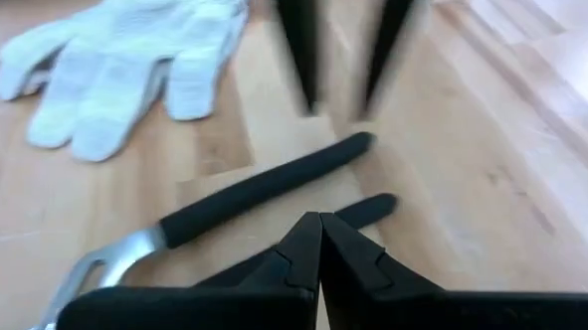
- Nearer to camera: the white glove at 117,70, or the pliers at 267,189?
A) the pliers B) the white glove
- A
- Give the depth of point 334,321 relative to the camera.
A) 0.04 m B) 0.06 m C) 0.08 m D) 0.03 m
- C
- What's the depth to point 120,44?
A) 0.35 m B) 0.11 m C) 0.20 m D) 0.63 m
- C
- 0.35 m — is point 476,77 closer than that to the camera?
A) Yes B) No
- A
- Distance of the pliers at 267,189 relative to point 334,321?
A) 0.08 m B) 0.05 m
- A
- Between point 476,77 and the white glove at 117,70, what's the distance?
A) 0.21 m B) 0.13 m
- A
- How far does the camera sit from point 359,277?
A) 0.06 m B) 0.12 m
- A
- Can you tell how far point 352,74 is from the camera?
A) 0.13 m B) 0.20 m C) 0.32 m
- B
